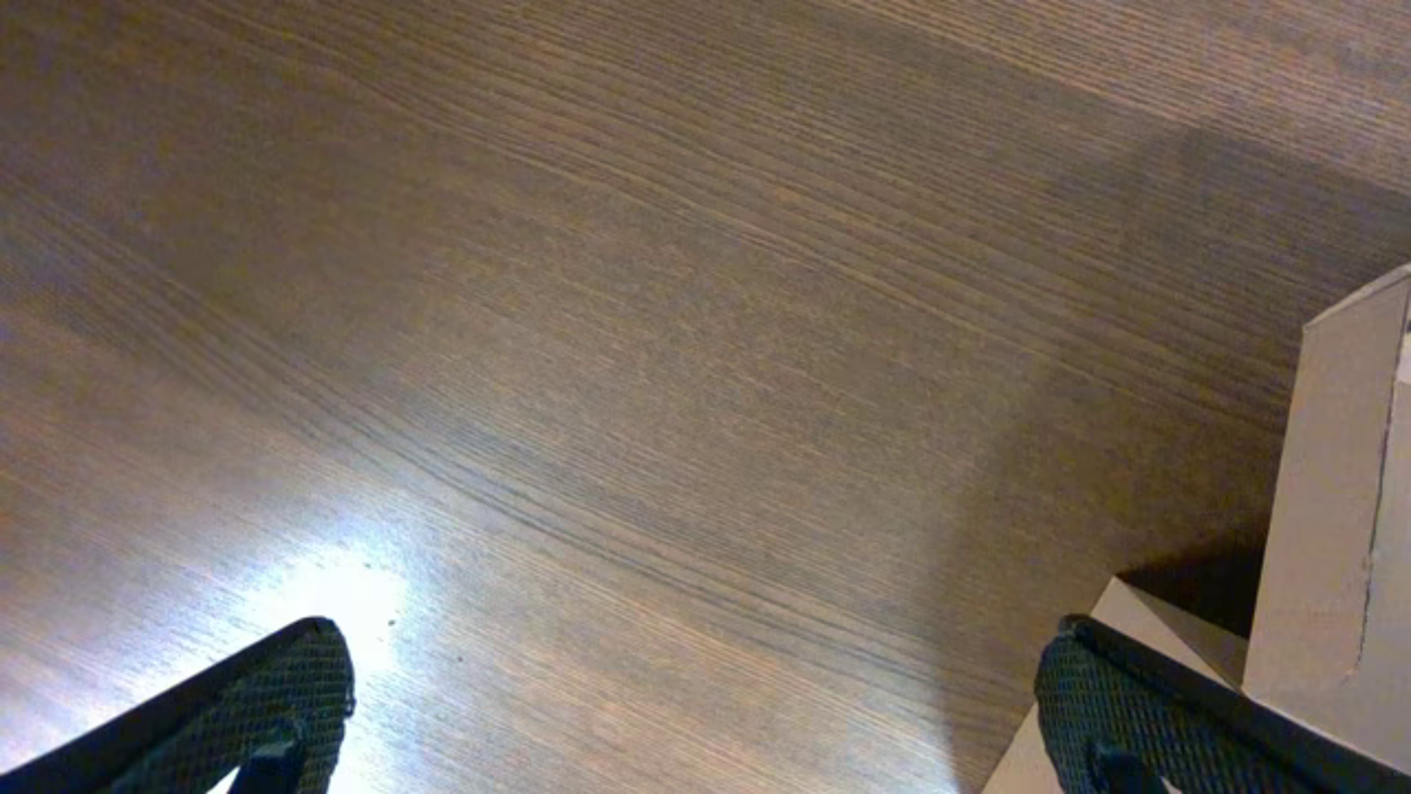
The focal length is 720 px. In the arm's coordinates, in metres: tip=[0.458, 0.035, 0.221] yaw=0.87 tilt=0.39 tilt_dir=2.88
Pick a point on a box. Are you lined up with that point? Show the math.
Box: at (1330, 638)
Where the gripper would land: (795, 419)
Gap right in the picture ≈ 0.145 m
Gap up in the picture ≈ -0.036 m
Picture right, in the arm's axes = (cos(yaw), sin(yaw)) = (cos(0.87), sin(0.87)) = (0.645, 0.764)
Picture up, in the arm's axes = (-sin(yaw), cos(yaw)) = (-0.764, 0.645)
Move = gap right × picture right + gap up × picture up = 0.145 × (0.645, 0.764) + (-0.036) × (-0.764, 0.645) = (0.121, 0.088) m
New position = tip + move = (0.458, 0.035) + (0.121, 0.088) = (0.579, 0.123) m
Distance to move = √(0.121² + 0.088²) = 0.150 m
Lined up (within 0.02 m)? 0.150 ≥ 0.02, so no
